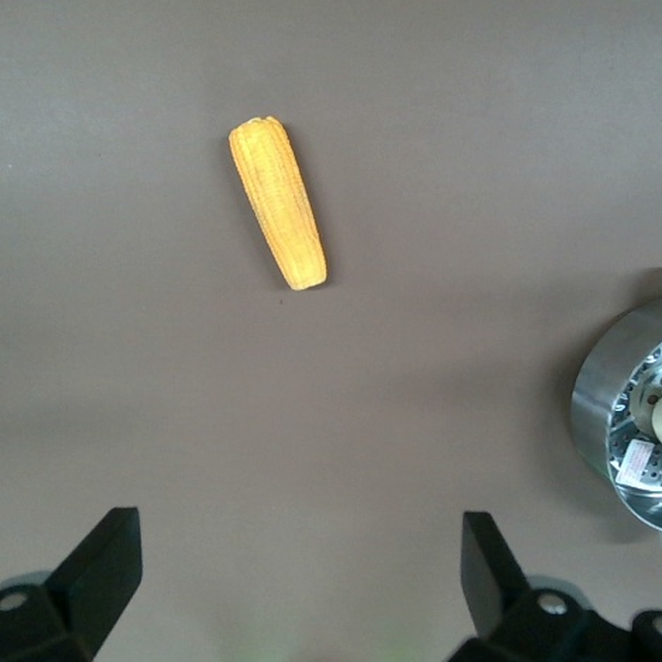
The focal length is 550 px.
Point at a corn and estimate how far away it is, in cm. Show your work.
Location: (259, 143)
Edges: (250, 120), (310, 286)
Span in the image = √((310 − 250)² + (286 − 120)²) = 177 px
Physical span ≈ 15.1 cm
Depth = focal length × physical span / span in the image = 550 × 15.1 / 177 = 46.9 cm
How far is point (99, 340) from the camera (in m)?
0.540
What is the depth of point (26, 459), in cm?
56.9
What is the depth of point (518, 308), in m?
0.554
